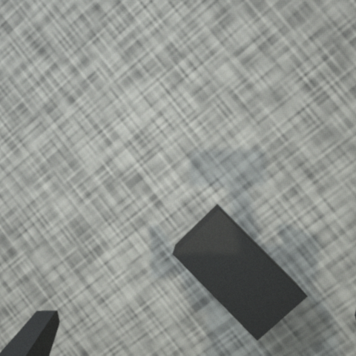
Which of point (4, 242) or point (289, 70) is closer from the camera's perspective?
point (289, 70)

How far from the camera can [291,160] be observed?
9.02 inches

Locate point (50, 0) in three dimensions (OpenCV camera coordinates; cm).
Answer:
(-11.0, -15.3, 23.9)

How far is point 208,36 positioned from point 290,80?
0.243 ft

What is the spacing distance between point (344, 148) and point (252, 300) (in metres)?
0.136

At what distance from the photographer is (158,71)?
0.770 ft

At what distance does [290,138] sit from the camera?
0.229 meters

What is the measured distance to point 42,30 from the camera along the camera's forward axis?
9.48 inches

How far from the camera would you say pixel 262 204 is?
0.232m

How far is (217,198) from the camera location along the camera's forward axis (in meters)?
0.234

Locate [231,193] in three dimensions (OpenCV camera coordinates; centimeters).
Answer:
(4.4, 1.3, 23.3)

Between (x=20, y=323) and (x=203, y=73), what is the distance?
0.890 feet

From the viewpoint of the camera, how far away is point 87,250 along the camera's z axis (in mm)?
244

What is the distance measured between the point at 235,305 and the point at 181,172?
10.8 centimetres

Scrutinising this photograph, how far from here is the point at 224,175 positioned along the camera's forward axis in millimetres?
233
